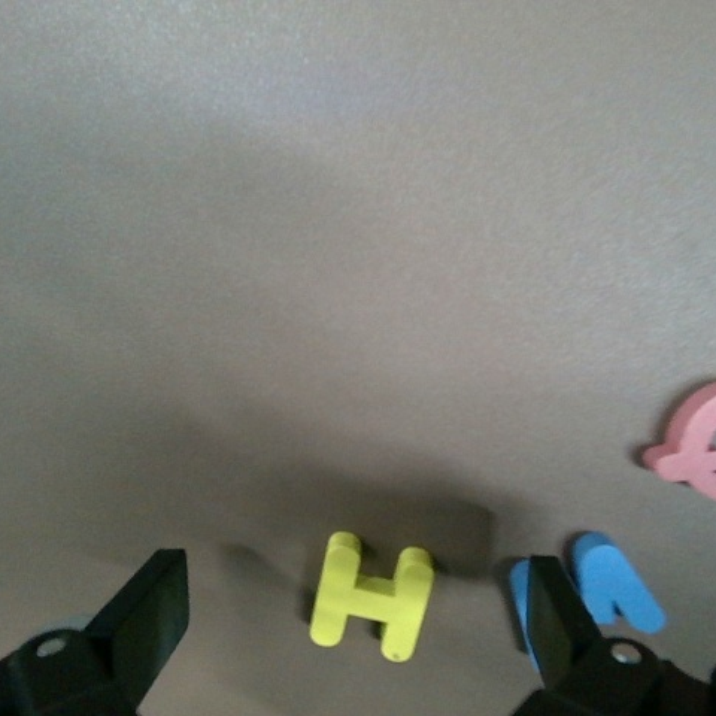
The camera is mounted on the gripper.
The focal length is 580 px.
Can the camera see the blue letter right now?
Yes.

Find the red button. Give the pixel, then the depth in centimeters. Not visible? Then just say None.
None

